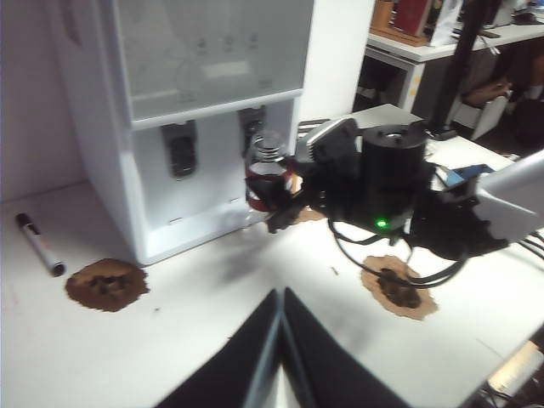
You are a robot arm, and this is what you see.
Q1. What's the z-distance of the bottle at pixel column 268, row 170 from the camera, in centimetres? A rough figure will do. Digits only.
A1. 48

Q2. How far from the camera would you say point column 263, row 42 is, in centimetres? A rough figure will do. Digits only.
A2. 44

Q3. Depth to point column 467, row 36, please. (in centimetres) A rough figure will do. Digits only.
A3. 81

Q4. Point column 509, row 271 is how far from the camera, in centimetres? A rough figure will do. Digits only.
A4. 58

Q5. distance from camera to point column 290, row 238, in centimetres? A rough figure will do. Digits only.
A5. 61

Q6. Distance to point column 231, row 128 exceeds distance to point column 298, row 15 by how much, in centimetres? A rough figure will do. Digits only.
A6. 8

